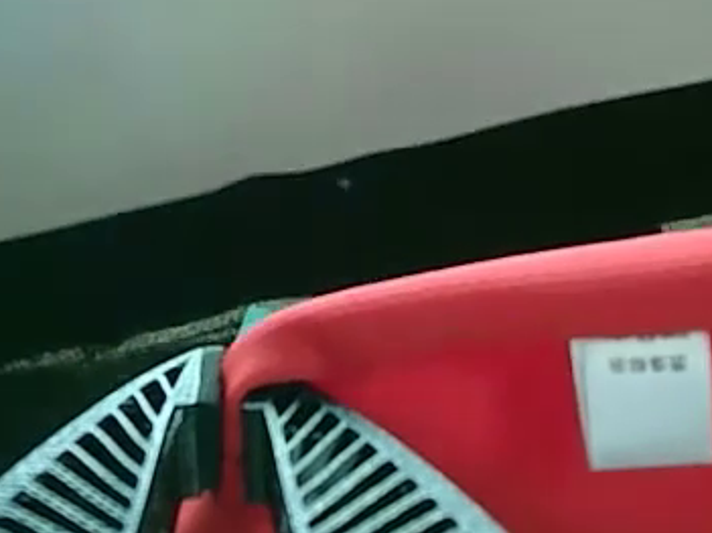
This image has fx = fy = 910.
Estimate how far from the lens the surface at (130, 270) is. Use centimetres.
approximately 60.7 centimetres
please estimate depth for the surface at (151, 244)
Use centimetres.
approximately 61.7 centimetres
What's the range from the camera to the wall near (374, 25) in centimetres?
approximately 58.6 centimetres
Straight-line distance, the surface at (130, 270) to the surface at (165, 351) in centimetres?
approximately 7.7 centimetres
How far is the surface at (408, 47) from me, looking through this camera in centimetres?
approximately 59.6 centimetres
